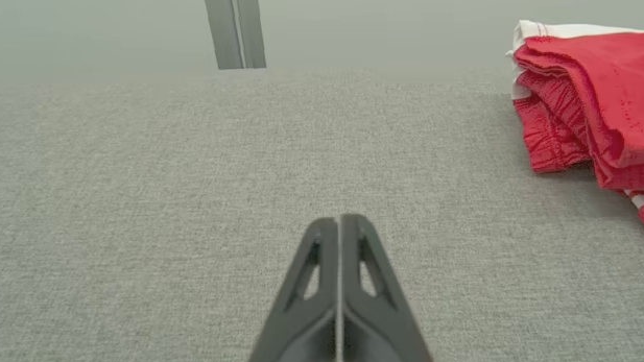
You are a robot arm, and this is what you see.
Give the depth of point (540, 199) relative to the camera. 11.0 inches
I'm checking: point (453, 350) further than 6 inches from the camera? Yes
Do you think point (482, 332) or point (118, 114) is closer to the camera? Point (482, 332)
